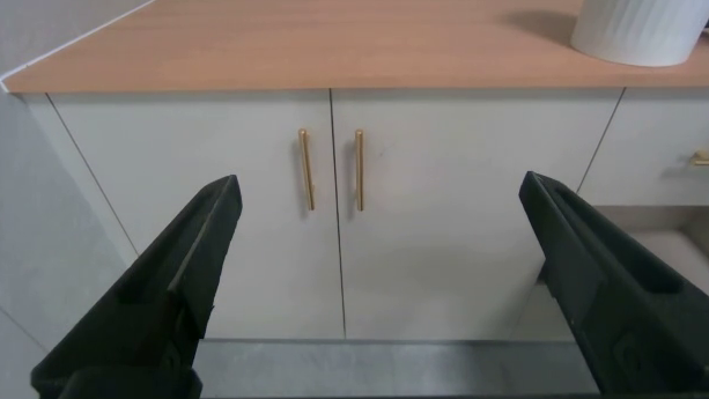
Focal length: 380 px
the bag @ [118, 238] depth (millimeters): no bag visible
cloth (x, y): cloth not found
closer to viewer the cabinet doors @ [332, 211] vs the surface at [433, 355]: cabinet doors @ [332, 211]
